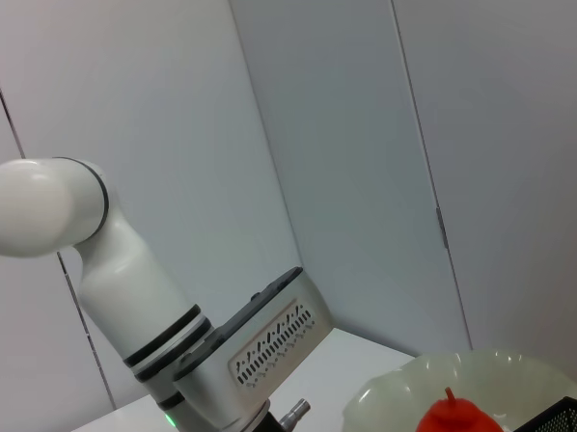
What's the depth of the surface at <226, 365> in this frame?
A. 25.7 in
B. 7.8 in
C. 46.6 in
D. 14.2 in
D. 14.2 in

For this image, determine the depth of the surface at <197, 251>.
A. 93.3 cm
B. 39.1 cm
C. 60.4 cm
A. 93.3 cm

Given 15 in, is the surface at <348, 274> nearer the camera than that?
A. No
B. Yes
A. No

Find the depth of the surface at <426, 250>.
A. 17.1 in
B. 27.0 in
B. 27.0 in

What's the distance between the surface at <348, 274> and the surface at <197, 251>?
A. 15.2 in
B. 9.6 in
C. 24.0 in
B. 9.6 in

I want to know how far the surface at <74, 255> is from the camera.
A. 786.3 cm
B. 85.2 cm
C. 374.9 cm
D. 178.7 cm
B. 85.2 cm

